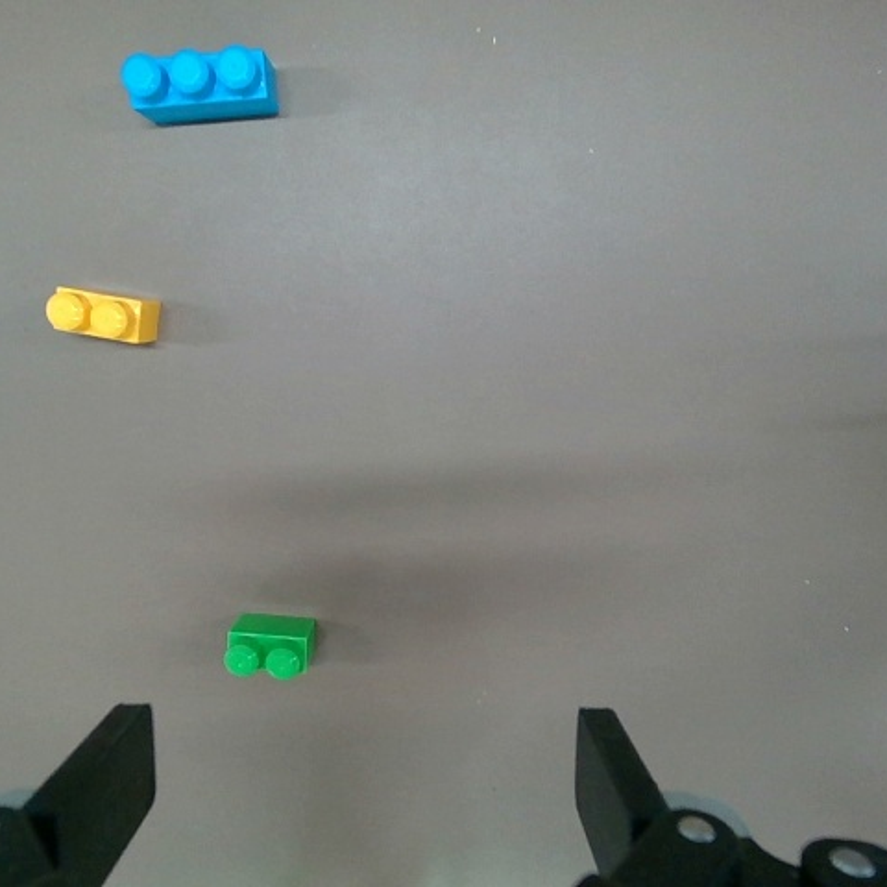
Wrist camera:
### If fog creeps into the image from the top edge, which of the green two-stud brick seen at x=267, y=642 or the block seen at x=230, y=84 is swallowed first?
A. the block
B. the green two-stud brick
A

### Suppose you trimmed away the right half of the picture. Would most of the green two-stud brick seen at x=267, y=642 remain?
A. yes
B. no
A

